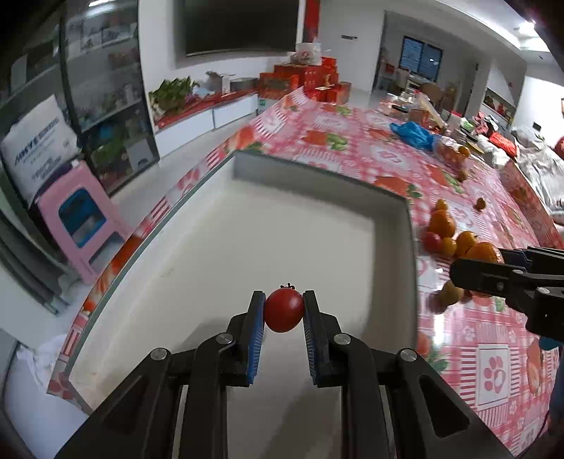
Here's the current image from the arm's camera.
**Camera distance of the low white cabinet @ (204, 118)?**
Close to 140 cm.

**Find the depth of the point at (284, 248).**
Depth: 20 cm.

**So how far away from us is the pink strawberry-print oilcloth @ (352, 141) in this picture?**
I'd estimate 38 cm.

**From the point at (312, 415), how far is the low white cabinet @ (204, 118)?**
That's roughly 179 cm.

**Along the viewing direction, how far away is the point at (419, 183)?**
I'd say 31 cm.

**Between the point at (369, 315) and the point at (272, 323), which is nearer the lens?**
The point at (272, 323) is closest.

